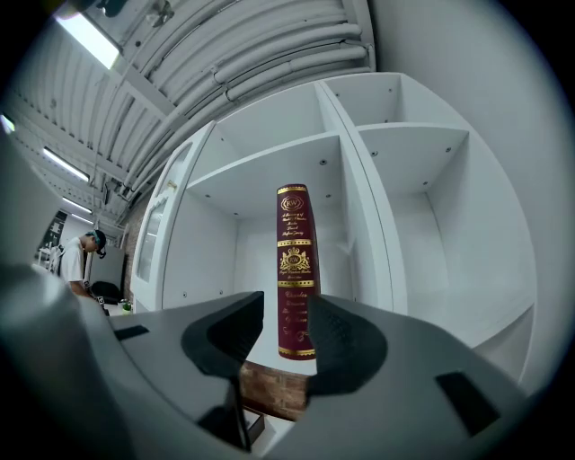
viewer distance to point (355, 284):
26 cm.
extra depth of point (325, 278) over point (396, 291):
24 cm.
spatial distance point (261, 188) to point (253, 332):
30 cm.
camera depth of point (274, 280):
40 cm.
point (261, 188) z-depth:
33 cm.
